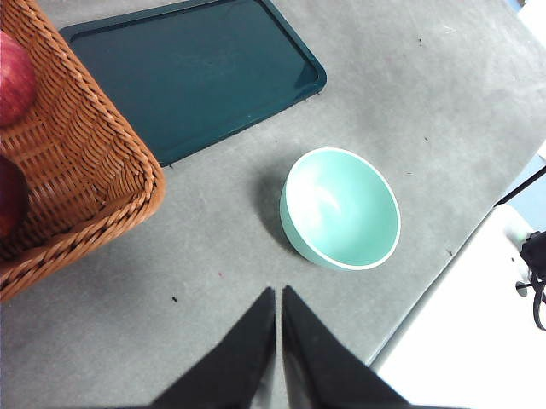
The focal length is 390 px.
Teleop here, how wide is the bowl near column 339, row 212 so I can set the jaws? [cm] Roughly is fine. 12
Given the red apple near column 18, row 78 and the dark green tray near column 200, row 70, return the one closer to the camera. red apple
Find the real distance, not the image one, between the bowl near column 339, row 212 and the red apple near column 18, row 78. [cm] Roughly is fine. 30
